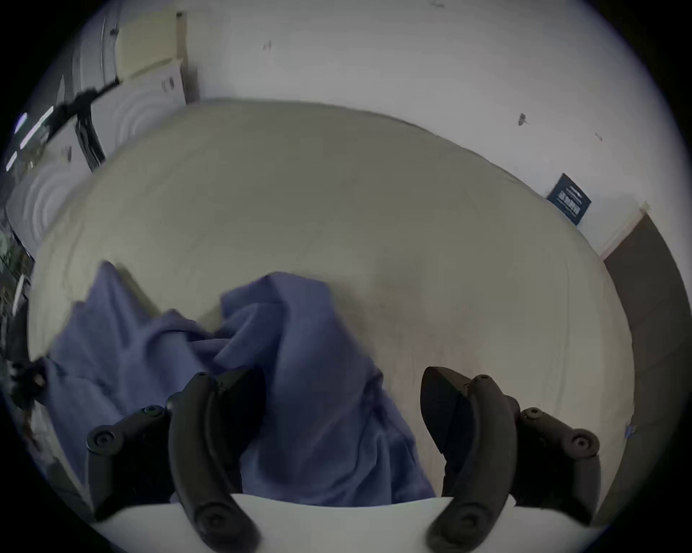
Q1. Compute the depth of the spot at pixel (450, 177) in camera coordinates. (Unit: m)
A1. 0.310 meters

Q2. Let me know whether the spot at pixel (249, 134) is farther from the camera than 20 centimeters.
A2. yep

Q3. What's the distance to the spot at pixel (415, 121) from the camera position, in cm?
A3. 51.6 centimeters

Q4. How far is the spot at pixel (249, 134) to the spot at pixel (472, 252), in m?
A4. 0.451 meters

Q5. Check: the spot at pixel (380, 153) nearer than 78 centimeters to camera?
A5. yep

